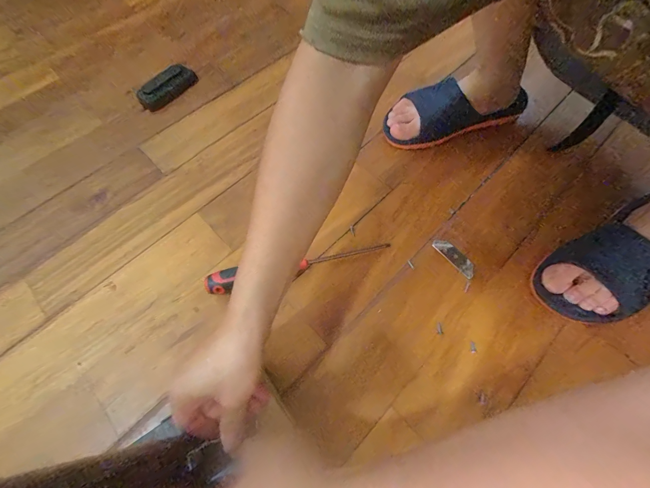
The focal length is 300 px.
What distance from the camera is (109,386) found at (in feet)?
1.115

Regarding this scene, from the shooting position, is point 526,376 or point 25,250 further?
point 25,250

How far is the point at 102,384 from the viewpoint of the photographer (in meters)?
0.341

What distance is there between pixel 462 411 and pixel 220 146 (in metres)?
0.501

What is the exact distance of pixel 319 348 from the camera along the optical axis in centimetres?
35.4

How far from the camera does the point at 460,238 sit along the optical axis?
407 millimetres

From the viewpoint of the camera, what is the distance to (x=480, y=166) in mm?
447

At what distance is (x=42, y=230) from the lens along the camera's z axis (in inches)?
16.81

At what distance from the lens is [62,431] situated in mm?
322

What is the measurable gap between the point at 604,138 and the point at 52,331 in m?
0.733

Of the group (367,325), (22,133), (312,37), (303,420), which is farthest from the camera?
(22,133)

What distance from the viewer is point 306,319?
0.367m

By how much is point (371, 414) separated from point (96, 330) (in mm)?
343

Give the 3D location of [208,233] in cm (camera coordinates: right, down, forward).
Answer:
(-16.6, -1.4, 42.1)

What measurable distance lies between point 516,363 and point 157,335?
426 millimetres

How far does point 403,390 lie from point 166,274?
1.086 ft

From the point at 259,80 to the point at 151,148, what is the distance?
0.225m

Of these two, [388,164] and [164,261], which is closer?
[164,261]

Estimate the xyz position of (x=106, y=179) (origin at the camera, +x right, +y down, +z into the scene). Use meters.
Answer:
(-0.343, -0.102, 0.466)

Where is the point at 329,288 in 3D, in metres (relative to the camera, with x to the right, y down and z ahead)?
(0.005, 0.057, 0.383)

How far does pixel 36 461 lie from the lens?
31.0 cm

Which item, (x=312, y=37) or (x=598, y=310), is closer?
(x=312, y=37)

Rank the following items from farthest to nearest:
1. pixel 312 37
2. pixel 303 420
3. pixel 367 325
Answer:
pixel 367 325
pixel 303 420
pixel 312 37
